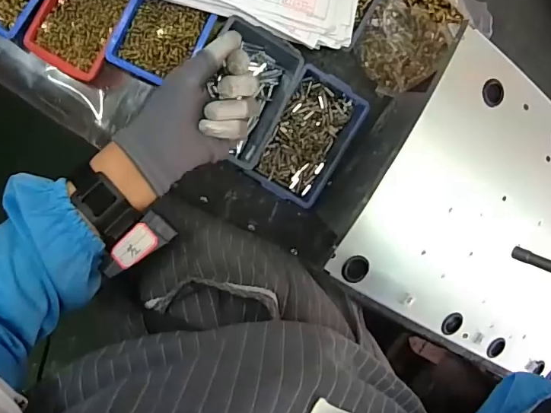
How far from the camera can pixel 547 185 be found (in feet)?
1.656

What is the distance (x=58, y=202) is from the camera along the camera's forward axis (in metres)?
0.339

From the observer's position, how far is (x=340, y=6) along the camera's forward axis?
489 mm

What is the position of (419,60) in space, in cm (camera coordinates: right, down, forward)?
(19.1, -17.9, 56.5)

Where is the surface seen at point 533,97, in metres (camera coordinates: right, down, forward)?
(0.303, -0.107, 0.470)

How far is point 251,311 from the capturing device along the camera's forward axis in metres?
0.381

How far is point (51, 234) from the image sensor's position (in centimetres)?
32.3

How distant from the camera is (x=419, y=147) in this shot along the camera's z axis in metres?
0.452

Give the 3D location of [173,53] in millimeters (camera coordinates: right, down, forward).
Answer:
(-111, -168, 486)

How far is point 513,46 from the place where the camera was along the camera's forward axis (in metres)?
0.592

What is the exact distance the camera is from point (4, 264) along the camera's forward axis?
1.011ft

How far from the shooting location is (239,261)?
15.97 inches
